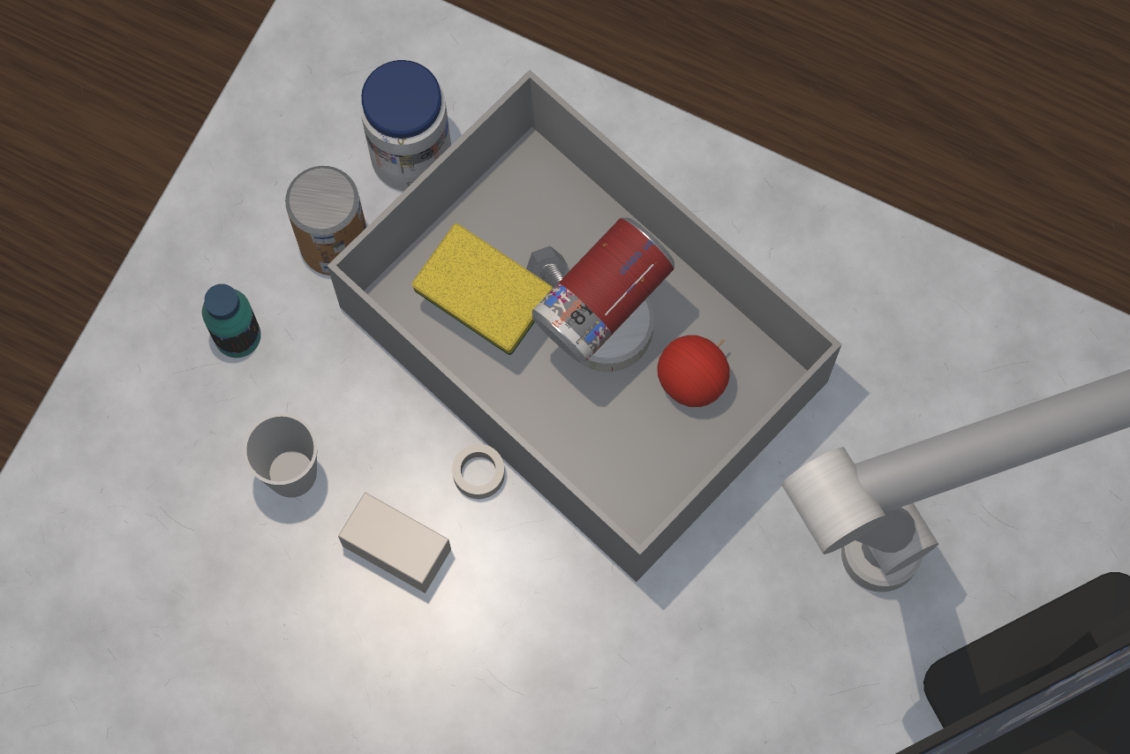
So how far is the sponge @ (481,288) from the bottle @ (230,320)? In centimetres, please. Leave out the unit.
Answer:
23
How far off is the sponge @ (481,288) from whoever took this picture? In centimetres, please. Leave out the unit.
Answer:
213
Could you estimate how much farther the bottle @ (230,320) is from the camera than the surface at (824,482)? In centimetres, please. Leave out the unit.
Answer:
41
Quick one: the surface at (605,502) nearer the lens than the surface at (179,25)? (Y/N)
Answer:
Y
which of the surface at (79,206) and the surface at (860,442) does the camera see from farther away
Answer:
surface at (79,206)
Where along the depth axis is the can @ (324,214), counting from the camera? In centimetres, please. Leave out the unit.
Answer:
209
From the camera, how far is the surface at (750,454)? In centimetres, please. Leave out the unit.
Answer:
211
What's the distance from my viewpoint to the surface at (758,557)? In centimetres, please. Leave out the unit.
Answer:
213
